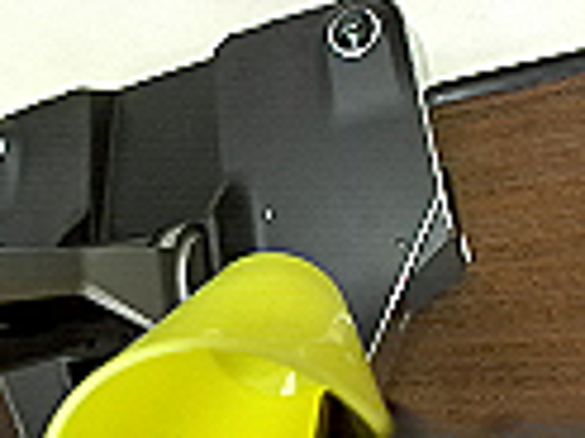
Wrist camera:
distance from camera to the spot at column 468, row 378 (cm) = 65.0
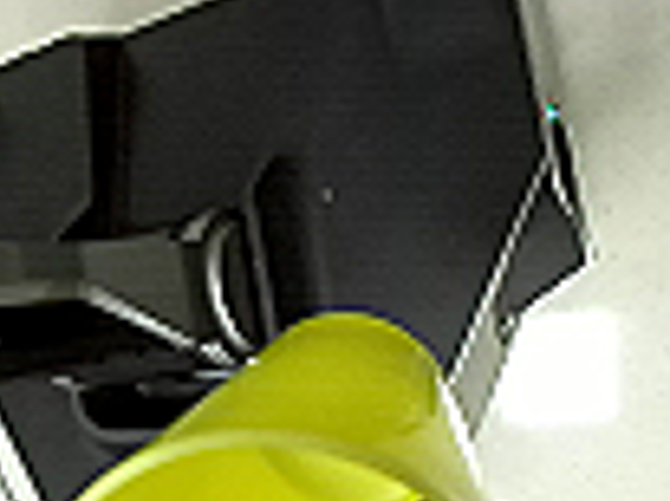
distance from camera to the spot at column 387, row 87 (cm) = 46.8
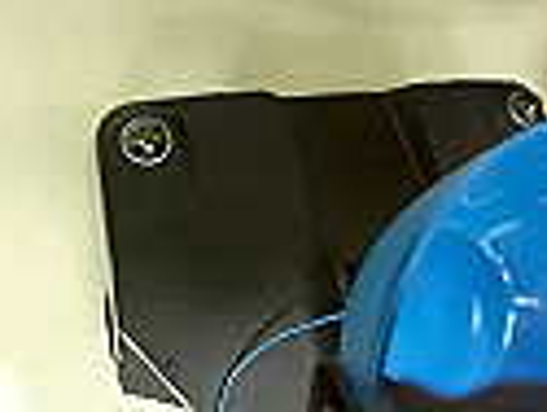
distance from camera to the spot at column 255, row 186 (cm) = 45.0
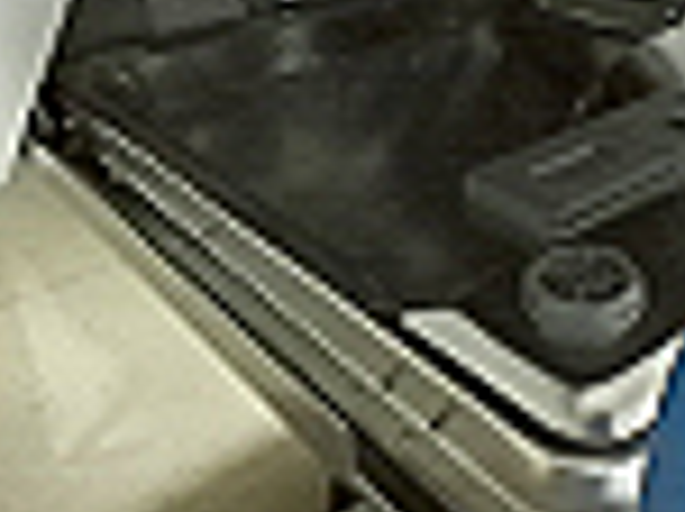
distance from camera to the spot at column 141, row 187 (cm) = 61.0
